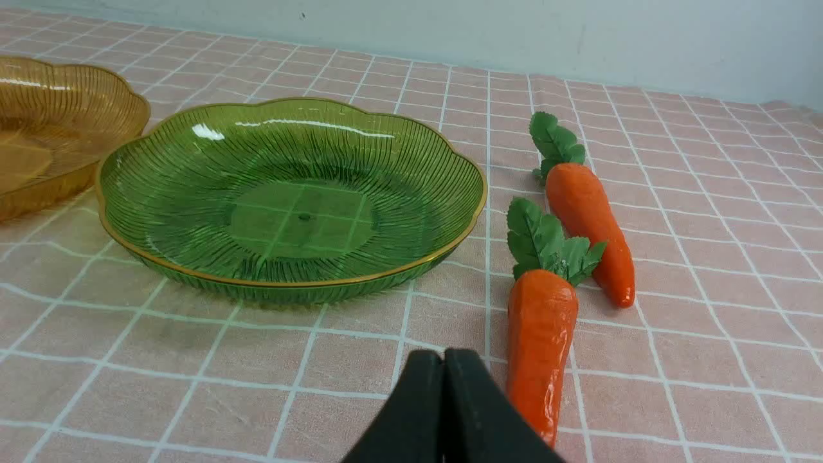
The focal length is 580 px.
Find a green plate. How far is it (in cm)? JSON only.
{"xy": [292, 200], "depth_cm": 43.8}
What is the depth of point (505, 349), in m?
0.33
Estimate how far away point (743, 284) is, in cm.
41.8
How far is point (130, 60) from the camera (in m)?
0.63
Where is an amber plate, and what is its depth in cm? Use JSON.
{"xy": [75, 111], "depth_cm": 49.1}
